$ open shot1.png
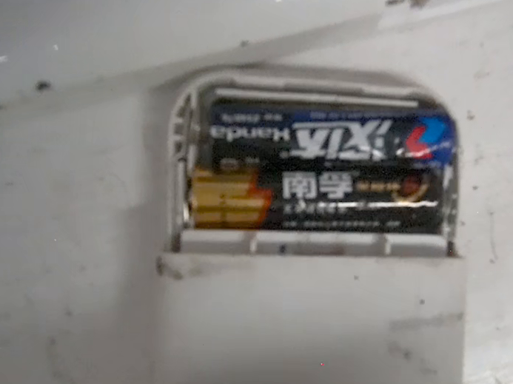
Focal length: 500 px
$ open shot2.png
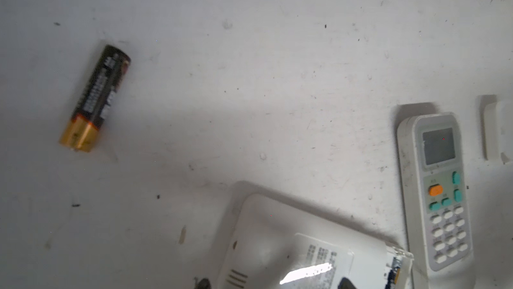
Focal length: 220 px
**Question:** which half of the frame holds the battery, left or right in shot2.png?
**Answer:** Left.

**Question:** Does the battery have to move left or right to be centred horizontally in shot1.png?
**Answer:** Left.

